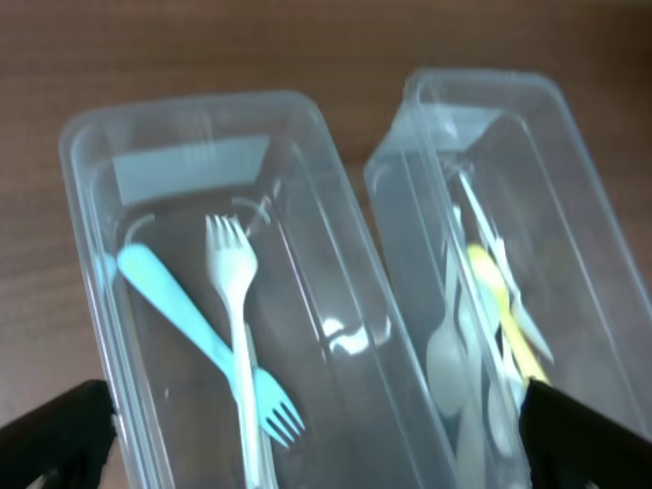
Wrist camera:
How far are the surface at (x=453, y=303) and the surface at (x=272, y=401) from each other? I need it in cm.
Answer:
15.3cm
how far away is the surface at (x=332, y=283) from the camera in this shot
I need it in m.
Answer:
0.319m
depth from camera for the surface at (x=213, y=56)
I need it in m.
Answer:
0.360m
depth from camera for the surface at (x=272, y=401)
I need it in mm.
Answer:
281mm
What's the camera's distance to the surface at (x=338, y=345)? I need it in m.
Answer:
0.308m
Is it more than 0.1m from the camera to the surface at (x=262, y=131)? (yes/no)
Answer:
yes
